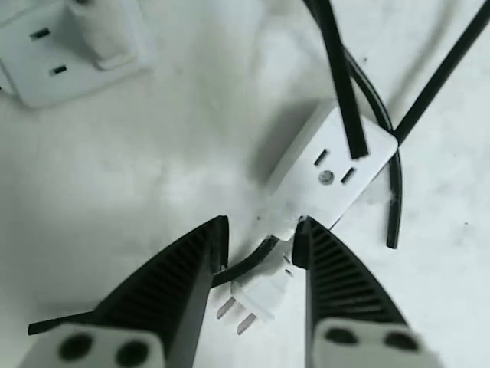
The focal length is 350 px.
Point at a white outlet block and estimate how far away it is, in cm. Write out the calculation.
Location: (315, 182)
Endpoints: (285, 153), (353, 202)
Size in the image = √((353 - 285)² + (202 - 153)²) = 84 px
Actual size ≈ 3.4 cm
Depth = focal length × actual size / size in the image = 350 × 3.4 / 84 = 14.2 cm
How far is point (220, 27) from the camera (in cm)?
13.5
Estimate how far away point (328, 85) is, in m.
0.140
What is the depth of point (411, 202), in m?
0.153
